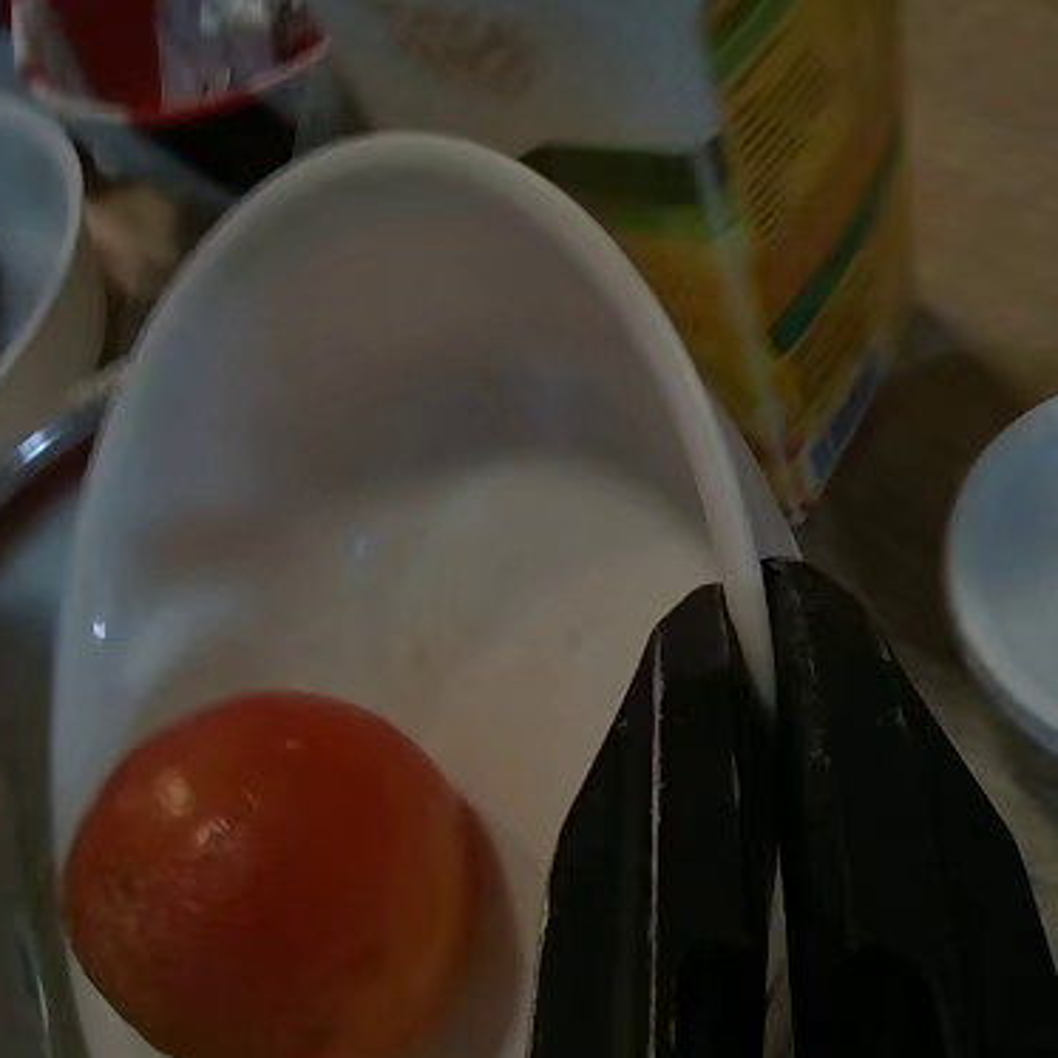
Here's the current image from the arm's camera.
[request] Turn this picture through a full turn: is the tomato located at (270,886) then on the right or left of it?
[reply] left
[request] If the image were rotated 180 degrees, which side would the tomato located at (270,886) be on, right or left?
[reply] right
